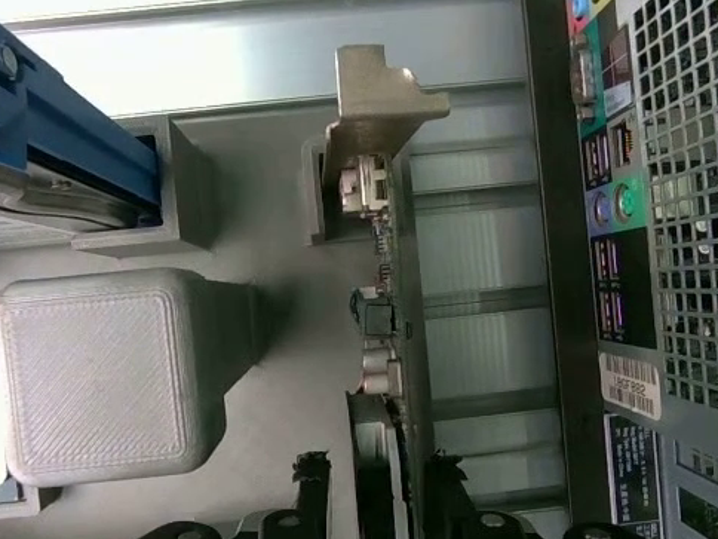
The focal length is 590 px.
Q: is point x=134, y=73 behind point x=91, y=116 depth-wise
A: yes
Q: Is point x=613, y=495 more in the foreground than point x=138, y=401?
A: no
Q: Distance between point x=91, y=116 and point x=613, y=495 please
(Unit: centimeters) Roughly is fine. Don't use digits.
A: twenty-one centimetres
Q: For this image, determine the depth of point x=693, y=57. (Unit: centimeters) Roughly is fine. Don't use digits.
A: fifteen centimetres
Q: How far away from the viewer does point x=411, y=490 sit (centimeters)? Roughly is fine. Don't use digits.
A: fourteen centimetres
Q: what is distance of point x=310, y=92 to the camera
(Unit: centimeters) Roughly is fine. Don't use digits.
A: twenty-two centimetres
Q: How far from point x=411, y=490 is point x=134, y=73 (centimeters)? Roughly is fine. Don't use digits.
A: eighteen centimetres
